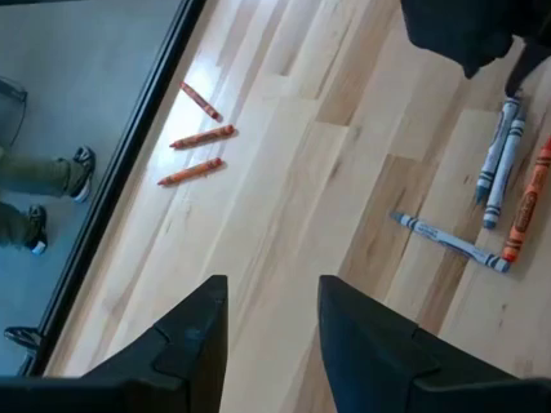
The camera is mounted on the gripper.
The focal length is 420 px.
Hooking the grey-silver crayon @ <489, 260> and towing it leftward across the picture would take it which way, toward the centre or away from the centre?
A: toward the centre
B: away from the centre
A

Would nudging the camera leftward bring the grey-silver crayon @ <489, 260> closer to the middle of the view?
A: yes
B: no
B

